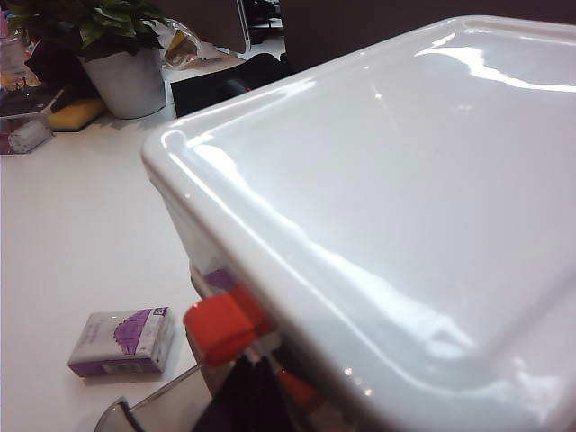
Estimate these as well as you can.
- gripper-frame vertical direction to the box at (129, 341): down
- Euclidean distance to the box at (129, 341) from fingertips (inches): 11.3
